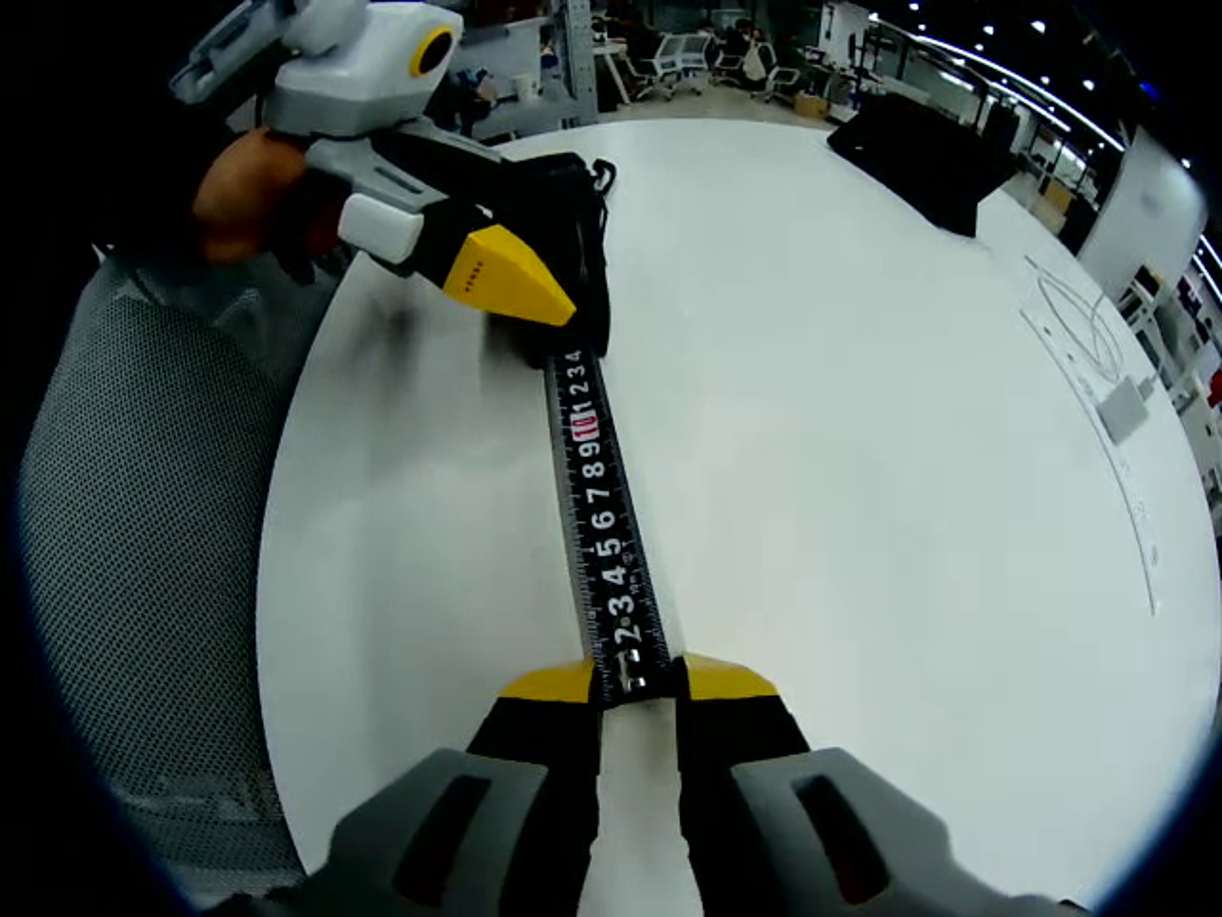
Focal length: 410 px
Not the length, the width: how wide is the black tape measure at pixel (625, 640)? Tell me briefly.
Best guess: 2.3 cm.

